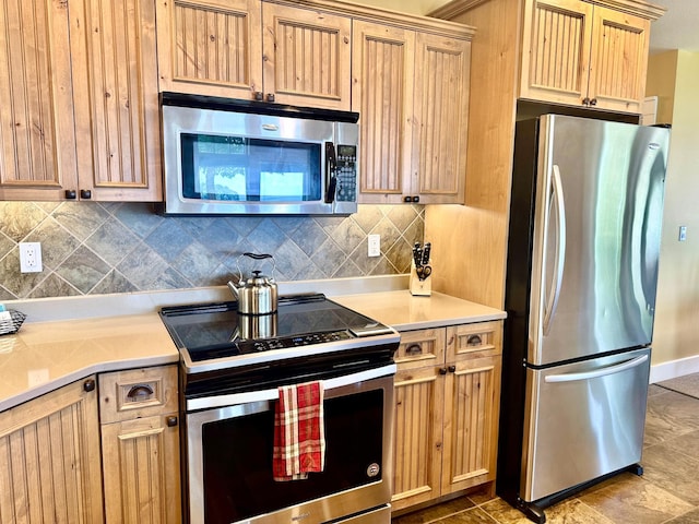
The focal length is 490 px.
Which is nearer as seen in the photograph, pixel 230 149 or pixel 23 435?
pixel 23 435

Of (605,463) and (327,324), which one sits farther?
(605,463)

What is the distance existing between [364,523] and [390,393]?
1.78 ft

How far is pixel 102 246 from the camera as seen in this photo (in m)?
2.09

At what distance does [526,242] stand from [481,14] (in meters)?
1.15

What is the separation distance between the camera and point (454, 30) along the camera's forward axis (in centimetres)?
239

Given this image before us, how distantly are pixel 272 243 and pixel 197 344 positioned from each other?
82cm

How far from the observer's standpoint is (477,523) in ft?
7.36

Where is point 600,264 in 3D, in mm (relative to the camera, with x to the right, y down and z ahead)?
(1162, 13, 2270)

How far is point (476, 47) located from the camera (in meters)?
2.43

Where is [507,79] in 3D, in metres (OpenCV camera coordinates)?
(0.73, -0.84, 2.25)

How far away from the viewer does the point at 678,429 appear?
3150 millimetres

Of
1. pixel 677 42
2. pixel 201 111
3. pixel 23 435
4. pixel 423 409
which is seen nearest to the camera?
pixel 23 435

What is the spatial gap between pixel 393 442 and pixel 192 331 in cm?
94

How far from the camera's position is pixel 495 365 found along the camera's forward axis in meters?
2.34

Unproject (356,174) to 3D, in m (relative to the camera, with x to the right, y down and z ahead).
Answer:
(0.03, -0.39, 2.19)

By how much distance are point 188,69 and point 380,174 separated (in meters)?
0.95

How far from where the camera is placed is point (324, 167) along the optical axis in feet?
6.90

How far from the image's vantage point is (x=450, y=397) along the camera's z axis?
2.24m

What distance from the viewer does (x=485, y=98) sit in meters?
2.38

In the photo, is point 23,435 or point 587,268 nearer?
point 23,435

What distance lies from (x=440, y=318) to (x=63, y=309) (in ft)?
5.24

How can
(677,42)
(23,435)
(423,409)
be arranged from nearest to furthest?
(23,435)
(423,409)
(677,42)
